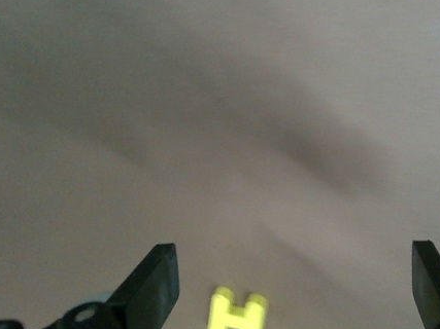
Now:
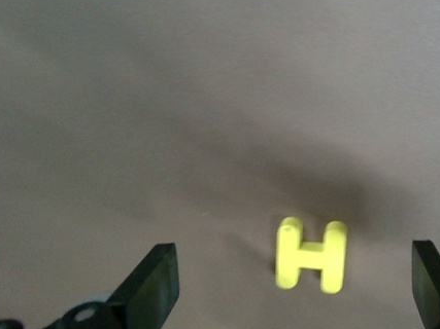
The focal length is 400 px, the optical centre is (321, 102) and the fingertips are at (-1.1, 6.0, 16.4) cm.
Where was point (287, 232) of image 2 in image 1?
[219, 300]
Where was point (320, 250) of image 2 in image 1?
[243, 316]
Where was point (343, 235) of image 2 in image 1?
[262, 308]
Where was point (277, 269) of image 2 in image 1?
[209, 325]
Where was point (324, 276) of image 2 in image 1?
out of view
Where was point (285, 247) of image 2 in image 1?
[217, 309]
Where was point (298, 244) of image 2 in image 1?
[227, 308]
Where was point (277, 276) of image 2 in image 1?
out of view
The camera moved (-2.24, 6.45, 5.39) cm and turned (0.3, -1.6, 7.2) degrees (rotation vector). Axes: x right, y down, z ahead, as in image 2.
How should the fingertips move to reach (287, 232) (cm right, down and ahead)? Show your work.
In image 1: (219, 300)
Lens distortion: small
Without the rotation = (219, 300) rotated by (-0.3, 1.6, -7.2) degrees = (256, 312)
Disparity in y = 312 − 232 = 80 px
Pixels from centre = 312 − 102 = 210 px
Depth = (focal length × move down − pixels from centre × move ahead) ÷ disparity = (400 × 6.45 − 210 × 5.39) ÷ 80 = (2580 − 1131.9) ÷ 80 = 1448.1 ÷ 80 = 18.1 cm
Right of the camera = (x − centre x) × depth ÷ focal length = (287 − 321) × 18.1 ÷ 400 = -1.5 cm
Down from the camera = (y − centre y) × depth ÷ focal length = (232 − 102) × 18.1 ÷ 400 = 5.9 cm
Offset = (right, down, depth) − fingertips = (-1.5, 5.9, 18.1) − (-1.1, 6.0, 16.4) = (-0.4, -0.1, 1.7) cm
If I closed now, would that point be between the fingertips? no
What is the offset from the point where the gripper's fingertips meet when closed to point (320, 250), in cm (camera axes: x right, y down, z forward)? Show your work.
In image 1: (243, 316)
Lens distortion: small
Without the rotation = (243, 316) rotated by (-0.3, 1.6, -7.2) degrees = (282, 325)
Disparity in y = 325 − 250 = 75 px
Pixels from centre = 325 − 102 = 223 px
Depth = (focal length × move down − pixels from centre × move ahead) ÷ disparity = (400 × 6.45 − 223 × 5.39) ÷ 75 = (2580 − 1201.97) ÷ 75 = 1378.03 ÷ 75 = 18.4 cm
Right of the camera = (x − centre x) × depth ÷ focal length = (320 − 321) × 18.4 ÷ 400 = 0.0 cm
Down from the camera = (y − centre y) × depth ÷ focal length = (250 − 102) × 18.4 ÷ 400 = 6.8 cm
Offset = (right, down, depth) − fingertips = (0.0, 6.8, 18.4) − (-1.1, 6.0, 16.4) = (1.1, 0.8, 2.0) cm
If I closed now, would that point be between the fingertips? no
